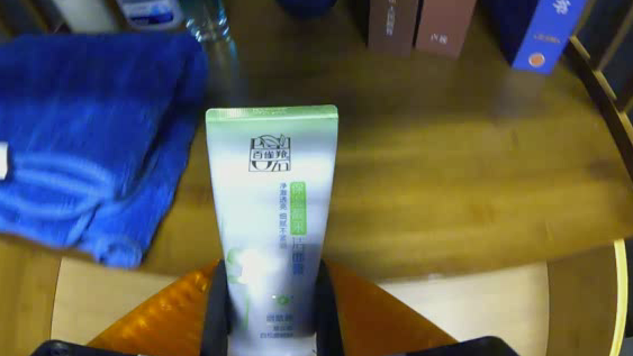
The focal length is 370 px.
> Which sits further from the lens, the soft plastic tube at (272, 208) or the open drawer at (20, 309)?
open drawer
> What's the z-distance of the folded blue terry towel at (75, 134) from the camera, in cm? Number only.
17.4
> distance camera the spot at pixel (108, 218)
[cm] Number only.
18.2
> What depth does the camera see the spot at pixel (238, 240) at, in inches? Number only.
4.7
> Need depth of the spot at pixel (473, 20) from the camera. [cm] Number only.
28.3
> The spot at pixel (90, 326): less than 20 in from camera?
yep
